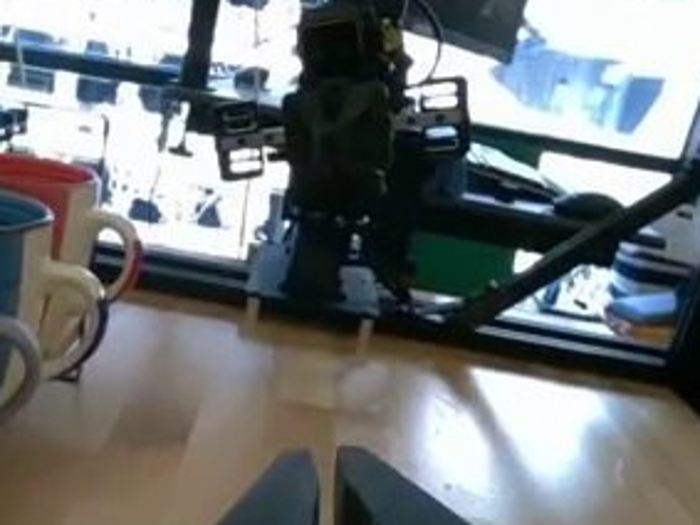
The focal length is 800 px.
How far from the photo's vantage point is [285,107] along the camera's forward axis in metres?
0.576

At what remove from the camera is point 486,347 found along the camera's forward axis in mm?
777

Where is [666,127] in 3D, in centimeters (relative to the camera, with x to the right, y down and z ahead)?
(133.5, -56.4, 368.7)

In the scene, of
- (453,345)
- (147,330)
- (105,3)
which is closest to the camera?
(147,330)

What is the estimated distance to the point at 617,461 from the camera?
600 mm

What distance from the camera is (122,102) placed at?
11.032 feet

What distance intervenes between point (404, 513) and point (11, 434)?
41.8 centimetres

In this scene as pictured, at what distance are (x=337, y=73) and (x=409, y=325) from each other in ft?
0.854

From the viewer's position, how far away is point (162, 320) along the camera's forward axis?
0.674 meters

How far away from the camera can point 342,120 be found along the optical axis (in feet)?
1.841

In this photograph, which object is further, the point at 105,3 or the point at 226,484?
the point at 105,3

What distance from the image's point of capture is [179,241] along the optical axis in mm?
855

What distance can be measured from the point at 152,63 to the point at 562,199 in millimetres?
2498

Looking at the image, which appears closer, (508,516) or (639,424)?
(508,516)

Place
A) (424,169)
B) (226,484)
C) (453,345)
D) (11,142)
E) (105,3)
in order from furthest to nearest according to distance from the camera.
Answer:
(105,3), (11,142), (424,169), (453,345), (226,484)

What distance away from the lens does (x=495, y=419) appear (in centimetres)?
62.6

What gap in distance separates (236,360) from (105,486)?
22.3 cm

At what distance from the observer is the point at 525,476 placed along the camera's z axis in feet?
1.777

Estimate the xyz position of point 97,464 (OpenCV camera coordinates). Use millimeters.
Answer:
(-143, 114, 433)

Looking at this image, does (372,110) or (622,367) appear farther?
(622,367)

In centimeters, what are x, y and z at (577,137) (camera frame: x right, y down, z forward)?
(96.1, -52.7, 366.2)

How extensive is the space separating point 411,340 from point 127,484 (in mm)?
395

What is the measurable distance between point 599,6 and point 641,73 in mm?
335
